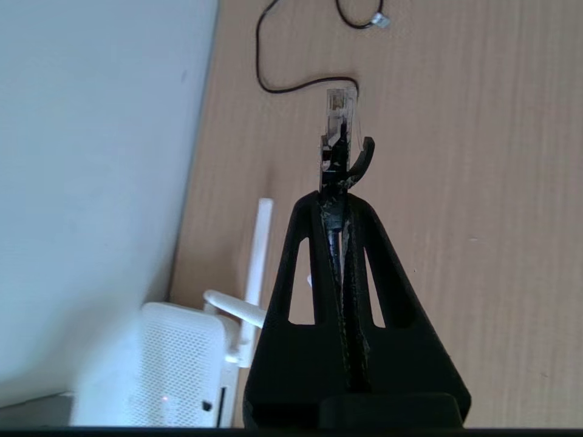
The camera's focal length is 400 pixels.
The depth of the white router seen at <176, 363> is 15.8 inches.
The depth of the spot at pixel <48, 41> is 13.7 inches.
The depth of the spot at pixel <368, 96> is 15.7 inches.
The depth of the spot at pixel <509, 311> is 12.1 inches.
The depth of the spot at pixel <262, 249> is 16.0 inches.
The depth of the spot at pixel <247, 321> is 15.2 inches.
